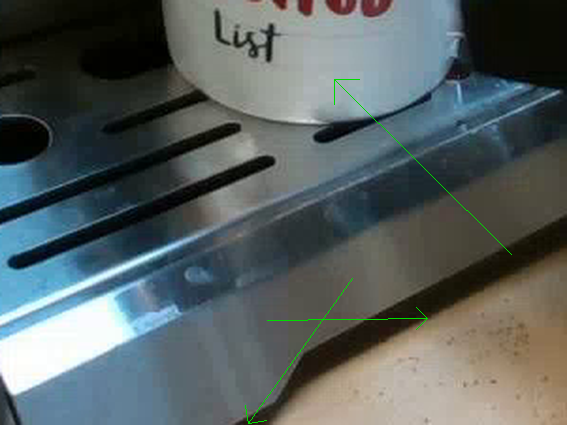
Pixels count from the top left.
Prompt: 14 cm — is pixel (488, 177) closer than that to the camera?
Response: Nope

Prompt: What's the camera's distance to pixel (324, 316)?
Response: Roughly 26.6 cm from the viewpoint.

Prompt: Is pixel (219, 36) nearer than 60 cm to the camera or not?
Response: Yep

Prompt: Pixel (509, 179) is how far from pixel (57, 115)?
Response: Somewhere around 11.3 cm.

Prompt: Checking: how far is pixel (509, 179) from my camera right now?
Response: The depth is 28.5 cm.

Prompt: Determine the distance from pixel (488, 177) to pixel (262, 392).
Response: Roughly 7.6 cm in a straight line.

